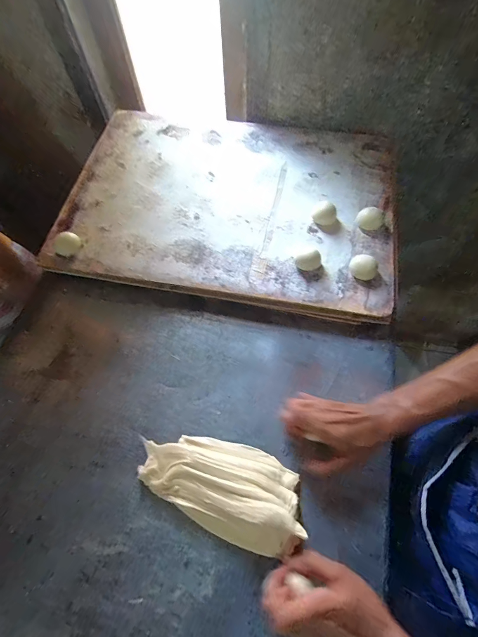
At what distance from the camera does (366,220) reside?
548mm

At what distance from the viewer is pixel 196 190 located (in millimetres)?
617

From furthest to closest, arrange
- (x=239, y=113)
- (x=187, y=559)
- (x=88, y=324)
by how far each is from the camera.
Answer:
(x=239, y=113) → (x=88, y=324) → (x=187, y=559)

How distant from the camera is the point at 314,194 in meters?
0.60

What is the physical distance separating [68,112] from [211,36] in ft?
1.29

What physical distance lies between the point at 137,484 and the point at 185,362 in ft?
0.58

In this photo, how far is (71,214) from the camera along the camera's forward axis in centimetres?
60.3

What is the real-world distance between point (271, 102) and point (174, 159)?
0.803 feet

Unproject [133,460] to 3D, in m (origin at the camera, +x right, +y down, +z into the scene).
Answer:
(-0.148, 0.198, 0.443)

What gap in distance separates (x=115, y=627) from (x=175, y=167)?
0.72m

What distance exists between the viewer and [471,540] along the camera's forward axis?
1.115 ft

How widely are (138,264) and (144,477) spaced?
33.2cm

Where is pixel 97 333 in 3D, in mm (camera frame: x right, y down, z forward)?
(-238, 26, 533)

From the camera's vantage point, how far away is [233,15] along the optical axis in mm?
608

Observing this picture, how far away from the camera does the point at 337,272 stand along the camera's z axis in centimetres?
52.2

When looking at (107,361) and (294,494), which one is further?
(107,361)

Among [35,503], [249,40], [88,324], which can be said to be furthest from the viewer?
[249,40]

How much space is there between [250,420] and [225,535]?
0.14m

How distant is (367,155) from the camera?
0.65 metres

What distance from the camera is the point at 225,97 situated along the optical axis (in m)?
0.76

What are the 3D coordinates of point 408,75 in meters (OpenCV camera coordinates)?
(0.312, -0.446, 0.581)

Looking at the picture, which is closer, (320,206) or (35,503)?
(35,503)

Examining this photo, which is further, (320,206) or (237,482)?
(320,206)
